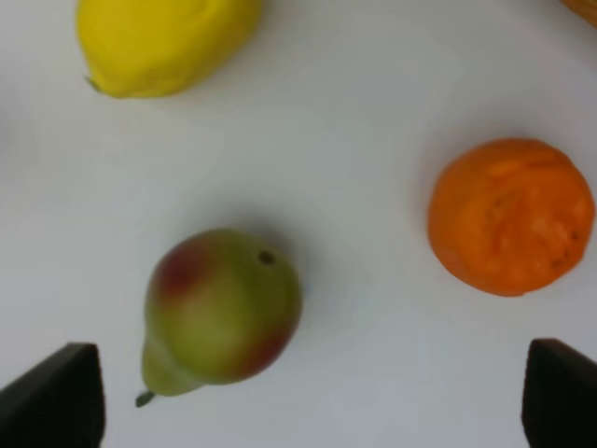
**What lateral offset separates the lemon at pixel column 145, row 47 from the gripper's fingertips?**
left: 2.5 inches

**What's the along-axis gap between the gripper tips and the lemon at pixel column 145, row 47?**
about 5.2 inches

